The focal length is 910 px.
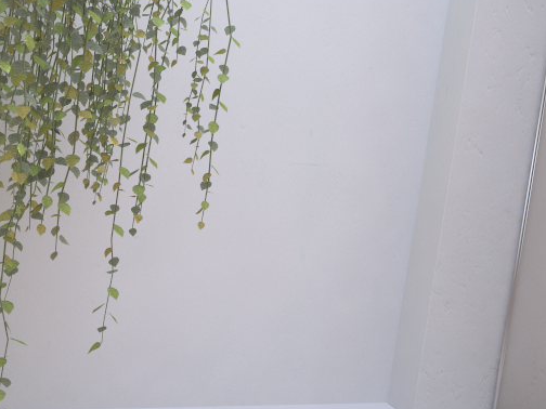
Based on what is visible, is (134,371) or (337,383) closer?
(134,371)

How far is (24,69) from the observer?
1.53m

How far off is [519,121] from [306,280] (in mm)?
825

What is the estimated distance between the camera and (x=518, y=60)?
2.78 metres

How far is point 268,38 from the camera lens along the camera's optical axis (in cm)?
274

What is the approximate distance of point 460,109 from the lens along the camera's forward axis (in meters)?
2.74

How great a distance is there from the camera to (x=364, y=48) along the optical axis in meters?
2.83

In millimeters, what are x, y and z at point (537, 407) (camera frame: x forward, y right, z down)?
(2659, 797, 619)

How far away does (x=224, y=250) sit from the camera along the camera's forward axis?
109 inches

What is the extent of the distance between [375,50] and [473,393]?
1.14 metres

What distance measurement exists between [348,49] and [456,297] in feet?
2.76

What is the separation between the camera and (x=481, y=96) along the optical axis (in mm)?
2758

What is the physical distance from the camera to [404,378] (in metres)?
2.89

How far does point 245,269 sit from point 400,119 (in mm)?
662

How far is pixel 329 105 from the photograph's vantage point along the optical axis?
2.82m

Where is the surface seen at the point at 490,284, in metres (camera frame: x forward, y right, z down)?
(2.84, 0.68, 0.26)

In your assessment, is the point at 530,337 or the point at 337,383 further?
the point at 337,383

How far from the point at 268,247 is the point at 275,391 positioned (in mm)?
448

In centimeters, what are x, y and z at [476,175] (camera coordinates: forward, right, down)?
(278, 62, -9)

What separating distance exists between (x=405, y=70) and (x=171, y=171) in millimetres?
772
